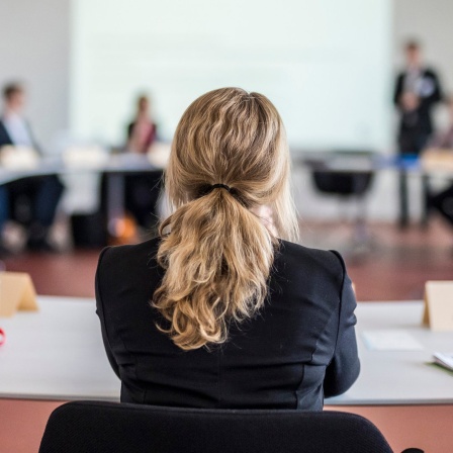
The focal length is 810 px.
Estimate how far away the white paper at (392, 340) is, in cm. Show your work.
Opposite edges: (363, 340), (417, 340)
Physical size ~ 12.6 cm
Size in pixels = 417 - 363 = 54 px
Depth = focal length * physical size / size in pixels = 810 * 12.6 / 54 = 189.0 cm
